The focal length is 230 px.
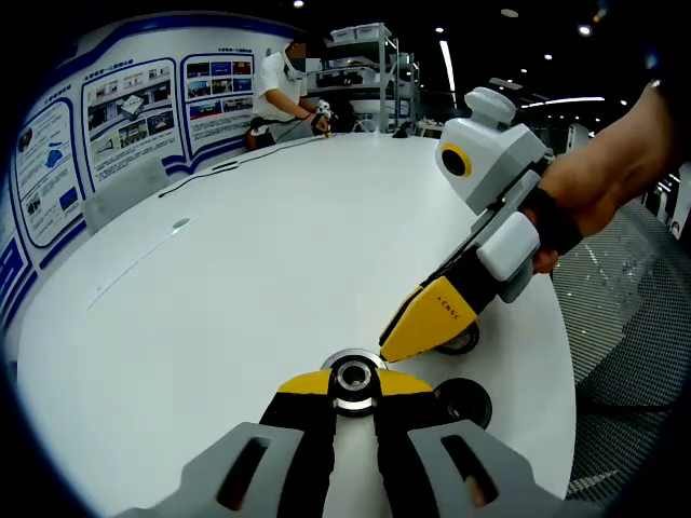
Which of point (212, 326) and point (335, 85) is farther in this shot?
point (335, 85)

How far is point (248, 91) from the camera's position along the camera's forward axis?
1.822m

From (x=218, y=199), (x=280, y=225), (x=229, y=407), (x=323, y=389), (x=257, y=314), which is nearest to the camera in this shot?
(x=323, y=389)

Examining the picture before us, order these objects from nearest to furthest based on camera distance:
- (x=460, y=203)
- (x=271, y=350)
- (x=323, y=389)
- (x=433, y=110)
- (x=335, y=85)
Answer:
(x=323, y=389), (x=271, y=350), (x=460, y=203), (x=335, y=85), (x=433, y=110)

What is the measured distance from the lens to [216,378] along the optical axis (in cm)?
13.1

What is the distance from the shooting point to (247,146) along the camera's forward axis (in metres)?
2.131

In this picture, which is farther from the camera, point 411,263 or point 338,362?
point 411,263

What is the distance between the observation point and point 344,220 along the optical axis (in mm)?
312

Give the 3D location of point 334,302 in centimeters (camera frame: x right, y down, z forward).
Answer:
(-1.5, 3.2, 19.2)

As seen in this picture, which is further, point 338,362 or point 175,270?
point 175,270

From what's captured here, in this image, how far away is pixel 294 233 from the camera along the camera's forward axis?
0.289 metres

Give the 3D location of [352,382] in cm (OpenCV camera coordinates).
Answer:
(0.1, 6.9, 12.3)

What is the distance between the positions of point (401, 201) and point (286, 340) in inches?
11.58

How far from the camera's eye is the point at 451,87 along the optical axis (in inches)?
148.64

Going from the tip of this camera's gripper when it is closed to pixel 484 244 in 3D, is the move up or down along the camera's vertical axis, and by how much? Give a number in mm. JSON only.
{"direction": "up", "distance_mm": 69}

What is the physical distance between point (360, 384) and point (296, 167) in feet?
2.027

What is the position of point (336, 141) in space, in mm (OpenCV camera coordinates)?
(-77, -636, 1057)

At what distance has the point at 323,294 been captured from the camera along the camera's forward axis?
20.1 cm

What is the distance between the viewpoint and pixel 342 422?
11.2 centimetres

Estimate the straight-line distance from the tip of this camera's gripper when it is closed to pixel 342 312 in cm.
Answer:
7.1

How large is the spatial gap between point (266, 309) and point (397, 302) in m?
0.113

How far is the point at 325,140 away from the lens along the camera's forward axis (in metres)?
1.123

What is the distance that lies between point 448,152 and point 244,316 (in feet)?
0.683

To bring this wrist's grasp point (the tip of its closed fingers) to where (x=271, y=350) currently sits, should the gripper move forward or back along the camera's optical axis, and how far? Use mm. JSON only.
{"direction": "forward", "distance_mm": 39}

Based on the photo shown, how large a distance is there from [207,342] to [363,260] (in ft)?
0.557

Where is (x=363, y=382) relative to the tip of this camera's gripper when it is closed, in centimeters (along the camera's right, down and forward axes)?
(0.3, 0.8, 0.1)

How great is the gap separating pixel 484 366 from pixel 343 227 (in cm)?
23.0
